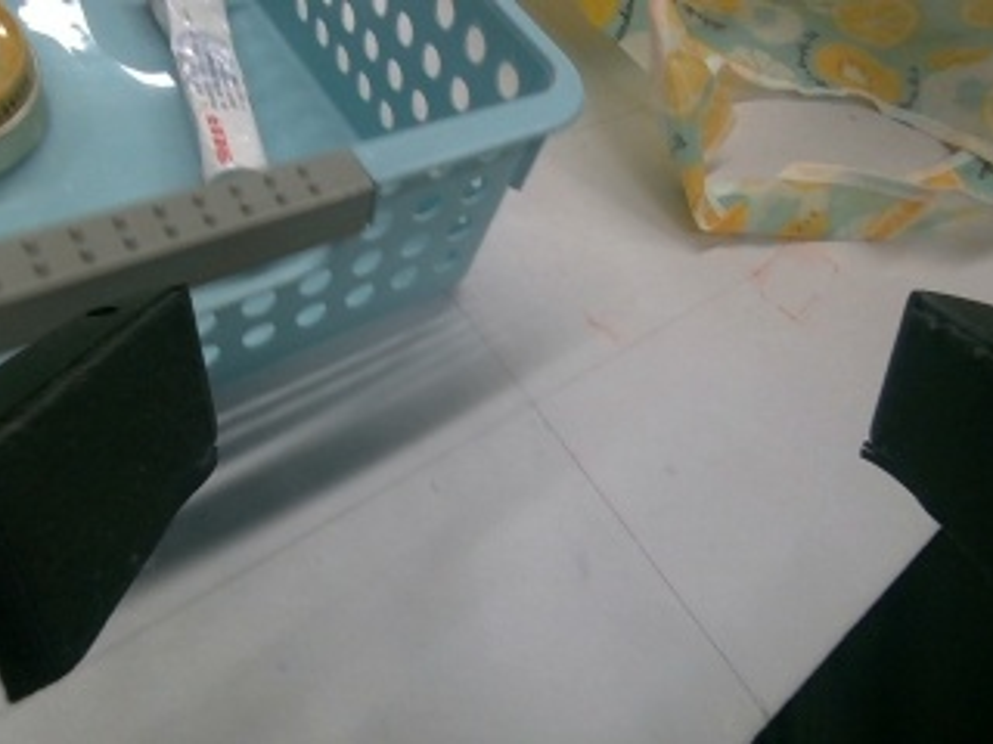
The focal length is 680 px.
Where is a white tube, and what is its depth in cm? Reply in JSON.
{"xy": [209, 94], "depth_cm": 21.1}
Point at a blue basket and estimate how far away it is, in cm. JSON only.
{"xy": [426, 85], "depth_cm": 20.2}
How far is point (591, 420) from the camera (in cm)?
21.6
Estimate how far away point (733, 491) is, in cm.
21.6
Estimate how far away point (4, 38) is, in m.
0.193
